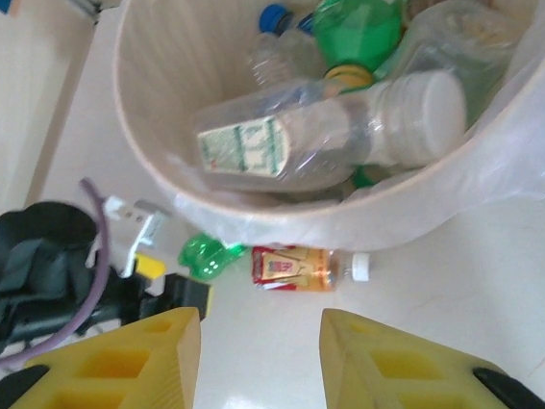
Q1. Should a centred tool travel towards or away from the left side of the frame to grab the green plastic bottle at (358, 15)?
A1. away from

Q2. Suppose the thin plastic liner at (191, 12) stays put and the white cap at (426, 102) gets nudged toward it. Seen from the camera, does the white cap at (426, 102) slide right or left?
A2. left

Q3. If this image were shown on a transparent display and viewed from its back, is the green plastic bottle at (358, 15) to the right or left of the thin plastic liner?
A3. left

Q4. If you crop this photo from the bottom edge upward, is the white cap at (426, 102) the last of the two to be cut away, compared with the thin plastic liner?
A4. no

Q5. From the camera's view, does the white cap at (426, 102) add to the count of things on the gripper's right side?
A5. yes

